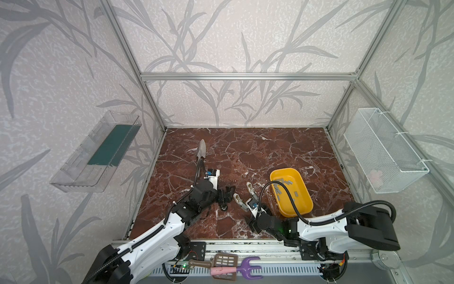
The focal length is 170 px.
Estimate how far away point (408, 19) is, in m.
0.70
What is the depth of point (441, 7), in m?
0.59
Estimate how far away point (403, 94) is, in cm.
73.2
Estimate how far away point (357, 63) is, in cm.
92.7
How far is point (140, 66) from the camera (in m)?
0.92
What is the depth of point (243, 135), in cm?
119.7
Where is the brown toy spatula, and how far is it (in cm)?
(220, 259), 74.0 cm
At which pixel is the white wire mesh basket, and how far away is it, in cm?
(393, 170), 62.0 cm
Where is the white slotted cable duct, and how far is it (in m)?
(314, 269), 0.719 m
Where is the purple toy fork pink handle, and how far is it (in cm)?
(245, 268), 69.2 cm
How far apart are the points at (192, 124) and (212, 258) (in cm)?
85.1
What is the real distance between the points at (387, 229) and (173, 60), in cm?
107.5
